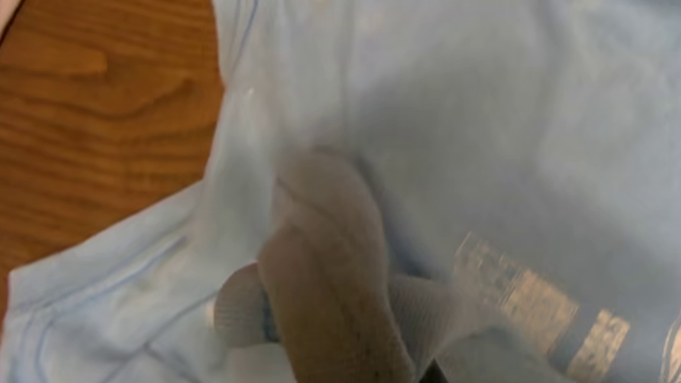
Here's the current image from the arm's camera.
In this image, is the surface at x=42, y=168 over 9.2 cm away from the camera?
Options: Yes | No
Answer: Yes
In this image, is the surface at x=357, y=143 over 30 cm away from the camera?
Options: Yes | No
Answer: No
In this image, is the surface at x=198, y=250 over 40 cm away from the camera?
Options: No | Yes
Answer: No
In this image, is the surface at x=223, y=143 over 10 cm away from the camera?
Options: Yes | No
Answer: Yes
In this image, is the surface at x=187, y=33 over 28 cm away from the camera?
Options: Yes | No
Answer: No
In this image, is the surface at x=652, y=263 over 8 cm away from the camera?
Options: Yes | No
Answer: Yes
